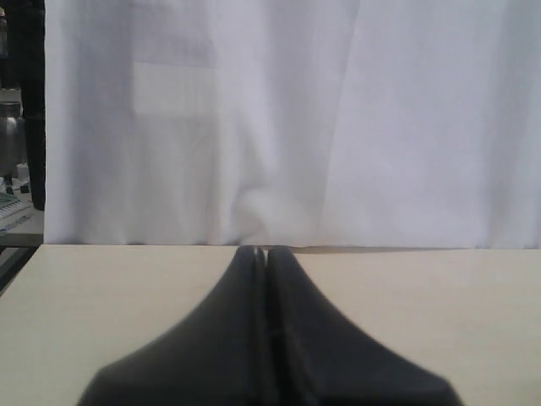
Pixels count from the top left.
What's the depth to the surface at (x=261, y=288)?
Answer: Roughly 9.9 cm from the viewpoint.
nearer the camera? the surface at (x=273, y=237) or the surface at (x=311, y=337)
Answer: The surface at (x=311, y=337) is closer.
Does the surface at (x=184, y=305) or the surface at (x=501, y=216) sit farther from the camera?
Answer: It's the surface at (x=501, y=216).
Checking: how far is the surface at (x=509, y=300) from my camera right now?
Answer: About 58.2 cm.
From where this photo was taken, how far away is the surface at (x=139, y=139)?
Answer: Around 59.8 cm.
Tell me the distance between the surface at (x=273, y=237) and the surface at (x=184, y=305).
Answer: Somewhere around 19.9 cm.
